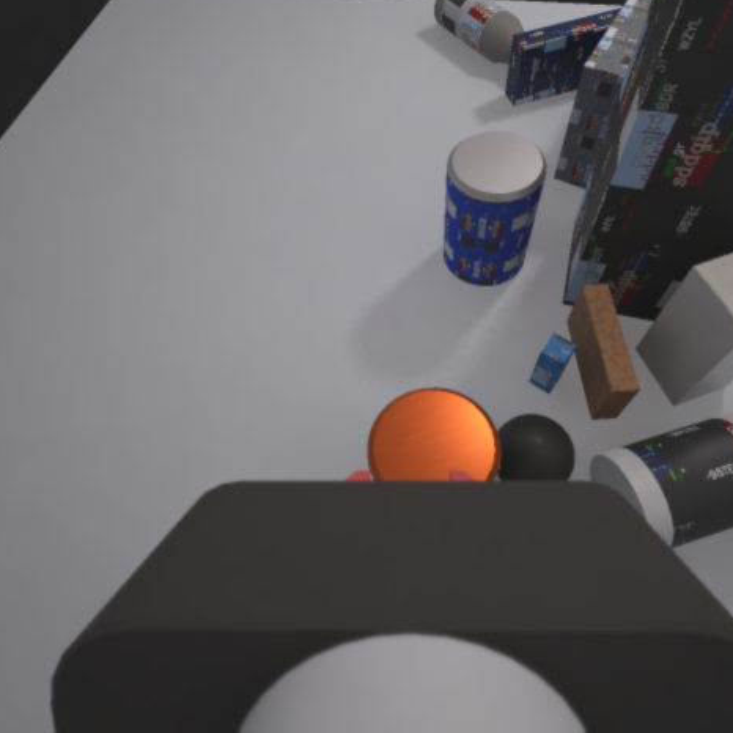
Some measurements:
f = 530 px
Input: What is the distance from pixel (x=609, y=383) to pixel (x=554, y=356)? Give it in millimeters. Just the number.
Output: 41
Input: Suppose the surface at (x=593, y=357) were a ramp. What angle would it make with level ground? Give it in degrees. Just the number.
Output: 89
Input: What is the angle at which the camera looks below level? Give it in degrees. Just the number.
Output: 62
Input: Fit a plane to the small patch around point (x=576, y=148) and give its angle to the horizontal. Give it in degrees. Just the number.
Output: 90
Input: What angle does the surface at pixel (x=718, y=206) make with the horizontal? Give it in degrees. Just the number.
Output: 90
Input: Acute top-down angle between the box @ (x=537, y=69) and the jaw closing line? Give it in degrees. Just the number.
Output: 18
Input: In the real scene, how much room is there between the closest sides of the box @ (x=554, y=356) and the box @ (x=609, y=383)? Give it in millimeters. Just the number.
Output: 15
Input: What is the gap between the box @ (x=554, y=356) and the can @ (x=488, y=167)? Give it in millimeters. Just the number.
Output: 83
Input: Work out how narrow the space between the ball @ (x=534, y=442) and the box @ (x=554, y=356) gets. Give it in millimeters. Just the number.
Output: 35
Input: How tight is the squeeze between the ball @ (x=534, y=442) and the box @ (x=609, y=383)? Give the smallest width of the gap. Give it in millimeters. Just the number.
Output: 37
